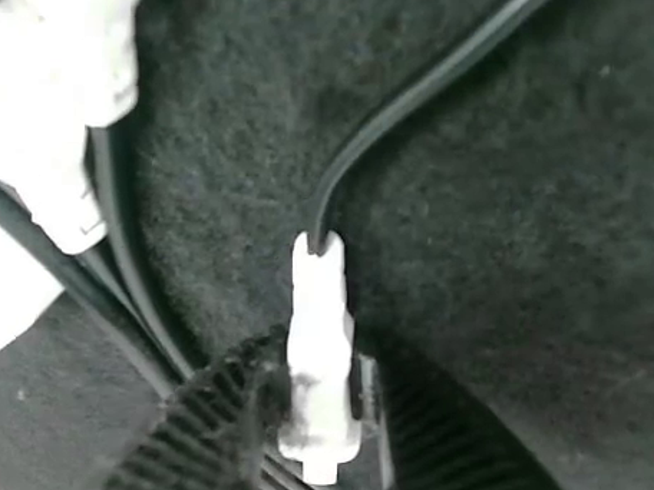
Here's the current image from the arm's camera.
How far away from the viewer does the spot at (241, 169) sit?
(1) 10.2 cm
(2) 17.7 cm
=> (1)
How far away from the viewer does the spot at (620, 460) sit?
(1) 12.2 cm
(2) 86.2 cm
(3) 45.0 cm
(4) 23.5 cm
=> (1)
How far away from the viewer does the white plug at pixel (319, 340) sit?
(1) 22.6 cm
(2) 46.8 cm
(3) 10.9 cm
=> (3)
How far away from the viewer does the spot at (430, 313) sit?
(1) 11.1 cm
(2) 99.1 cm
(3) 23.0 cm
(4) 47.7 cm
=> (1)
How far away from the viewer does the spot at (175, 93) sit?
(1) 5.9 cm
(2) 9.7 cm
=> (2)
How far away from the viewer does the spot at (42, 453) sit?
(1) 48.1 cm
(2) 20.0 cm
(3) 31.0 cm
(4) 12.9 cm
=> (2)
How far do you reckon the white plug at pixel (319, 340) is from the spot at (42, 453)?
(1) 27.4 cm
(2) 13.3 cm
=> (2)
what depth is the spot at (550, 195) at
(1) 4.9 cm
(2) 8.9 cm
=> (2)
